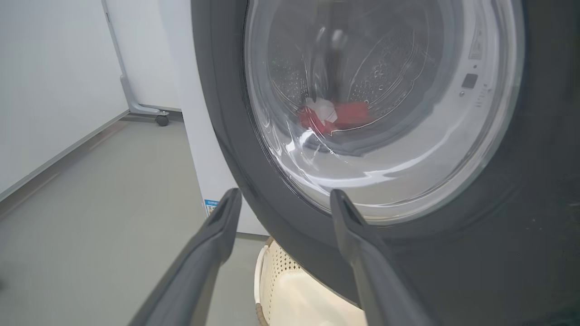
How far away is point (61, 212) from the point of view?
1.960 ft

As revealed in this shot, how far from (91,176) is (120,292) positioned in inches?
17.93

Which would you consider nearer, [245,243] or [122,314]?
[122,314]

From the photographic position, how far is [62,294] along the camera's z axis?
1.430 ft

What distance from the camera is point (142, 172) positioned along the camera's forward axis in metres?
0.753

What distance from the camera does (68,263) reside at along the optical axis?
0.487 metres

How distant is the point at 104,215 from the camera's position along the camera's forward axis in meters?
0.603

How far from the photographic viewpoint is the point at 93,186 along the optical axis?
0.685 meters

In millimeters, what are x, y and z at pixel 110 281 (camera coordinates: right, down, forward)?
(-392, 270, 469)

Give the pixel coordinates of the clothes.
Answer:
(335, 117)

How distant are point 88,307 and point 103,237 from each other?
0.573 feet

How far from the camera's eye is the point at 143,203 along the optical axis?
0.651 meters

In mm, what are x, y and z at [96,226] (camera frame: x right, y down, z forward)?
(-517, 181, 576)

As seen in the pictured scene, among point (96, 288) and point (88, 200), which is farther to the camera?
point (88, 200)

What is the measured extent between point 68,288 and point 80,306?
5.9 centimetres

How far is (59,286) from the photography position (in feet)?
1.466

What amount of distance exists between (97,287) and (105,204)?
0.849 feet
